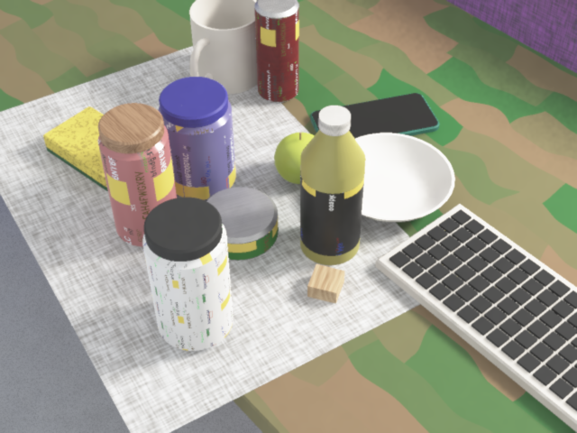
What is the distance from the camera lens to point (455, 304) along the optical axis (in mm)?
891

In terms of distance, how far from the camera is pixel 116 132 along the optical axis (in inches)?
34.38

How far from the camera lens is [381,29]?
1.26 m

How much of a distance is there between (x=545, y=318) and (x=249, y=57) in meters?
0.50

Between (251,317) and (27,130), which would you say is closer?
(251,317)

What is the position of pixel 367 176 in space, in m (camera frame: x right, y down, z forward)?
(0.092, -0.047, 1.041)

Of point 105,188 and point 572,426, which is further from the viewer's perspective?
point 105,188

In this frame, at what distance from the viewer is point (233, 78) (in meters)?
1.14

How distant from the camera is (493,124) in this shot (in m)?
1.11

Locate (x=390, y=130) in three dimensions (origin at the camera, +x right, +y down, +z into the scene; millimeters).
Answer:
(125, -105, 1092)

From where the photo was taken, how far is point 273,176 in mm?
1048

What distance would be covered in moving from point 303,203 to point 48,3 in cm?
62.2

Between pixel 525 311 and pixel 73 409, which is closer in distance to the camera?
pixel 525 311

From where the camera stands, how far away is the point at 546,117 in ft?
3.68

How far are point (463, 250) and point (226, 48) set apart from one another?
0.39 meters

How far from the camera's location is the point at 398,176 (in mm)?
1041

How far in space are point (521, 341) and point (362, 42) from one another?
0.54 metres
